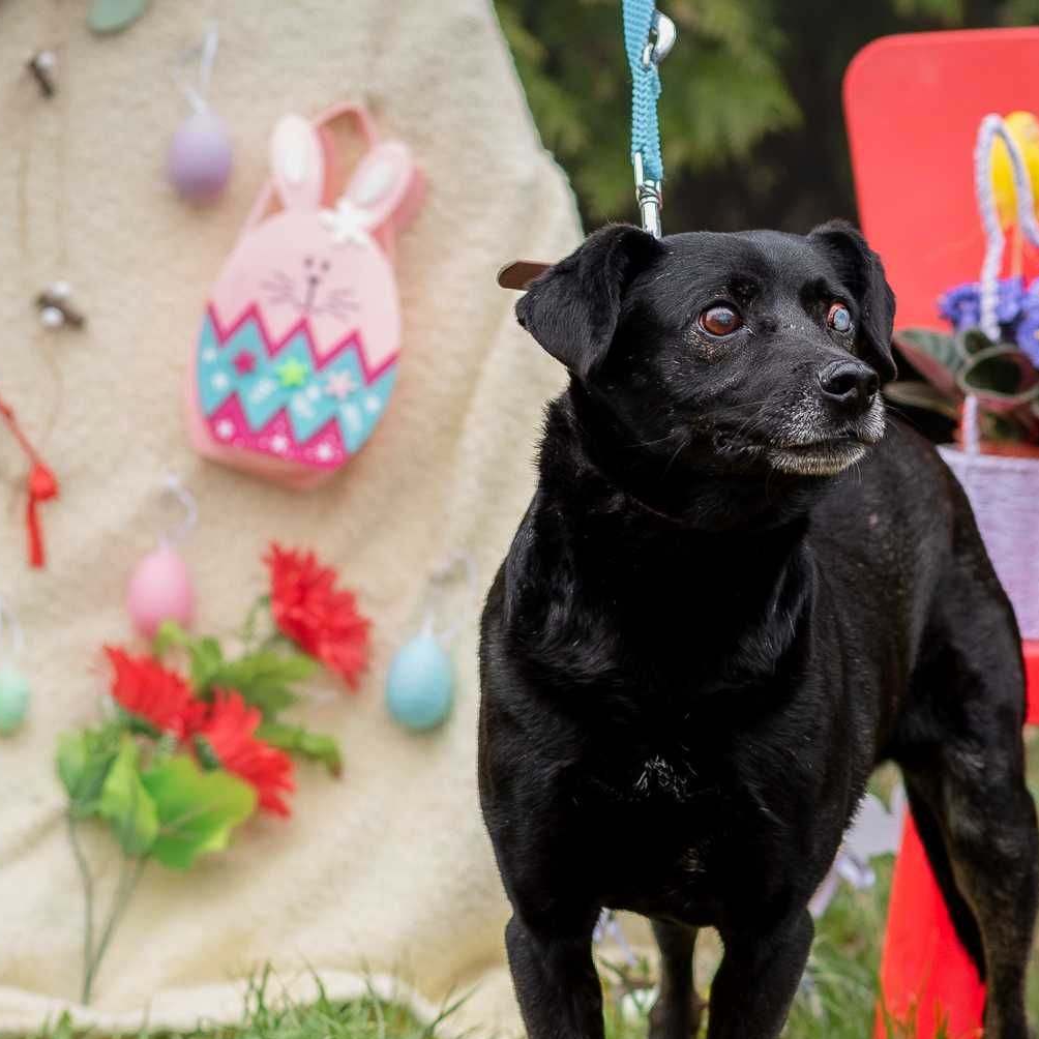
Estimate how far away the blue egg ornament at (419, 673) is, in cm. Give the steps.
Endpoints: (426, 625), (426, 734)
Physical size ≈ 19.3 cm
Size in the image = 734 - 625 = 109 px
Focal length ≈ 2010 px
Depth = focal length · physical size / size in the image = 2010 · 19.3 / 109 = 355.9 cm
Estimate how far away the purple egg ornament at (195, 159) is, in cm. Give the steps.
Endpoints: (200, 102), (200, 204)
Physical size ≈ 18.1 cm
Size in the image = 204 - 102 = 102 px
Depth = focal length · physical size / size in the image = 2010 · 18.1 / 102 = 356.7 cm
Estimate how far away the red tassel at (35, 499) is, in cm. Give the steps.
Endpoints: (43, 462), (37, 568)
Physical size ≈ 19.1 cm
Size in the image = √((43 - 37)² + (568 - 462)²) = 106 px
Depth = focal length · physical size / size in the image = 2010 · 19.1 / 106 = 362.2 cm
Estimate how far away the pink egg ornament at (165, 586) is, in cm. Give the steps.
Endpoints: (155, 548), (155, 637)
Physical size ≈ 15.8 cm
Size in the image = 637 - 548 = 89 px
Depth = focal length · physical size / size in the image = 2010 · 15.8 / 89 = 356.8 cm
